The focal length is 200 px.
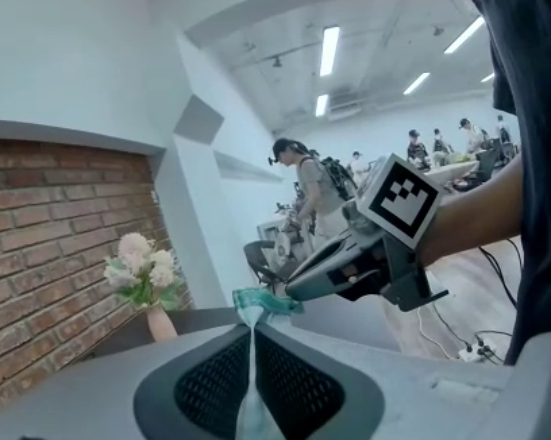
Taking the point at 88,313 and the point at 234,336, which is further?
the point at 88,313

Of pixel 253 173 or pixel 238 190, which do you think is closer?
pixel 238 190

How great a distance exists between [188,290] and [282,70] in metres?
3.337

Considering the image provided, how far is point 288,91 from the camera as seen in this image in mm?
3470

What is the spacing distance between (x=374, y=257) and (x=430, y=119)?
17.920 ft

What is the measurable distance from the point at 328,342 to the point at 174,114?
106.0cm

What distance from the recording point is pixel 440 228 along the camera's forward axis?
170 millimetres

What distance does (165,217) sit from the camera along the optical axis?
94.0cm

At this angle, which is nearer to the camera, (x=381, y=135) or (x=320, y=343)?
(x=320, y=343)

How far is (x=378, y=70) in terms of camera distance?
3.113 metres

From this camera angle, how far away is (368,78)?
337.3cm

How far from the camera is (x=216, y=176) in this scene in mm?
1214

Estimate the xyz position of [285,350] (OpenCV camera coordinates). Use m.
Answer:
(0.005, 0.055, 0.078)

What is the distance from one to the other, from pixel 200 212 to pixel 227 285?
1.324 ft

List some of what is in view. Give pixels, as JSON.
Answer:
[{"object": "teal fabric", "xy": [257, 413]}]

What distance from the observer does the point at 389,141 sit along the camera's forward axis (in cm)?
409.7

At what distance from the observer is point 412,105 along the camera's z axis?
3861mm

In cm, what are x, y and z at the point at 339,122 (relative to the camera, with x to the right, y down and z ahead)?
(145.5, -216.9, 426.4)
